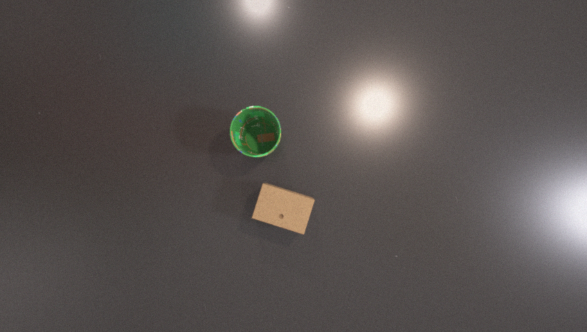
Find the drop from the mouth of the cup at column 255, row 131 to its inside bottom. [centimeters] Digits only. 6.6
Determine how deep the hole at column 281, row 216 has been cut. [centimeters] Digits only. 0.3
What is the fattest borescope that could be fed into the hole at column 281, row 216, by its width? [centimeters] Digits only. 0.5
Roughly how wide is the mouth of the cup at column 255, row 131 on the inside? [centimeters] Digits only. 5.1
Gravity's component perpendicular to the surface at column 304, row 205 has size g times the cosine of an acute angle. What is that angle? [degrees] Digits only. 0
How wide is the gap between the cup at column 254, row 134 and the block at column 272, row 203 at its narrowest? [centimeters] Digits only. 2.9
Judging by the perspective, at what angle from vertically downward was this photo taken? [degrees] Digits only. 2
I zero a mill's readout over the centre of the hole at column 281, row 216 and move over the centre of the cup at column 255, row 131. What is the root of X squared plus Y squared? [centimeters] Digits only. 9.6
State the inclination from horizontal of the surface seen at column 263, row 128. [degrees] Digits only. 0
